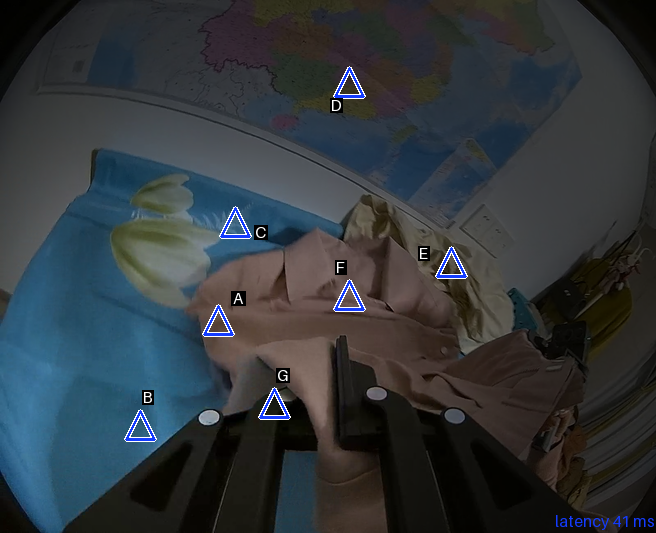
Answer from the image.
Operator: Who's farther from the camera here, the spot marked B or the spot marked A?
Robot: the spot marked A
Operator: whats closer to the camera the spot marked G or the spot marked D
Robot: the spot marked G
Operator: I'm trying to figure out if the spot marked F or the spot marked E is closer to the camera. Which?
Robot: the spot marked F
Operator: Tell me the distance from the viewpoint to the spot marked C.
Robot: 40.3 cm
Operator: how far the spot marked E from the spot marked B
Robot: 54.3 cm
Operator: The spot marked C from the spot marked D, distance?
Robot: 29.4 cm
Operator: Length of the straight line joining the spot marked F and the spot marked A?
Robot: 18.0 cm
